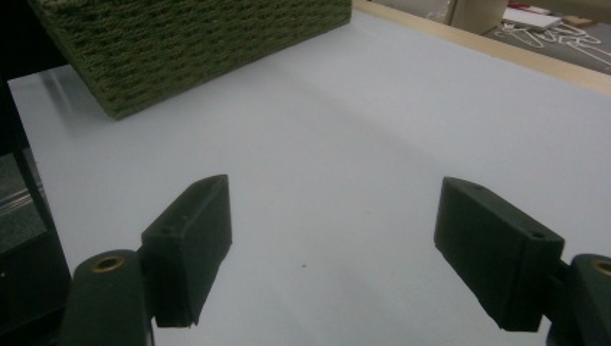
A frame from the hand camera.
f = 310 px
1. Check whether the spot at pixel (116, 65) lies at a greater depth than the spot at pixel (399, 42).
No
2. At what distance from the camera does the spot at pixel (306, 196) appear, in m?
0.259 meters
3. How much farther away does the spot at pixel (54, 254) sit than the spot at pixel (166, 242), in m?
0.270 meters
